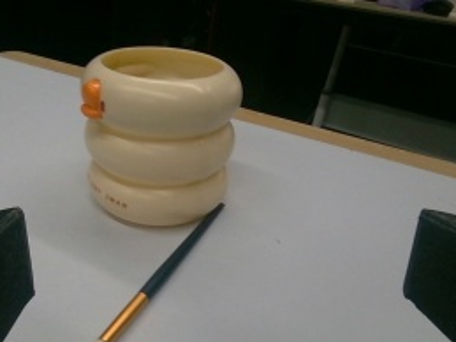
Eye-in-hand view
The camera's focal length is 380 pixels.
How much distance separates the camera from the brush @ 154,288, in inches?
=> 8.2 in
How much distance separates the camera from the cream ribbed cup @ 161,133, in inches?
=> 8.5 in
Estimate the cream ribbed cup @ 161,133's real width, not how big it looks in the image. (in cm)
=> 9.4 cm
